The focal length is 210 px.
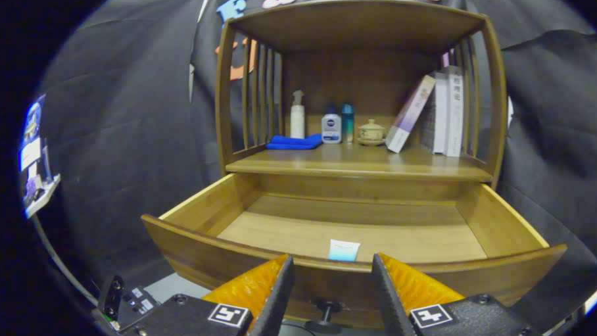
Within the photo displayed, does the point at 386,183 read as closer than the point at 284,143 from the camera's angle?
Yes

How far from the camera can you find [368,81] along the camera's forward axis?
597mm

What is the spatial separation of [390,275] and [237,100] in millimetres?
1164

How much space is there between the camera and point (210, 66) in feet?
3.51

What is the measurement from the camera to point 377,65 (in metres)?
0.57

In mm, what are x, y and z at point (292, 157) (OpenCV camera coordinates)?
(-15, -27, 481)

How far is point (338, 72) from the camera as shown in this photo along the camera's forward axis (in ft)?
2.03

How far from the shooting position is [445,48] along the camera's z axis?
15.85 inches

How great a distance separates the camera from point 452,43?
353mm

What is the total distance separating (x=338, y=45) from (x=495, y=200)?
626 mm

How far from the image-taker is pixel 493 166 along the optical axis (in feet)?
0.84

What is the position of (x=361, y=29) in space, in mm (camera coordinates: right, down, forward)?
(135, -406, 407)

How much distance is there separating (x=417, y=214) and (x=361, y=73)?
0.51m

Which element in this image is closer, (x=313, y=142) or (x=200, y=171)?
(x=313, y=142)

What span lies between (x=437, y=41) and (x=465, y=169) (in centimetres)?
41.5

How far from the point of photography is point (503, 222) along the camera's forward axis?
185 millimetres

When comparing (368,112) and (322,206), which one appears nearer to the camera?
(322,206)
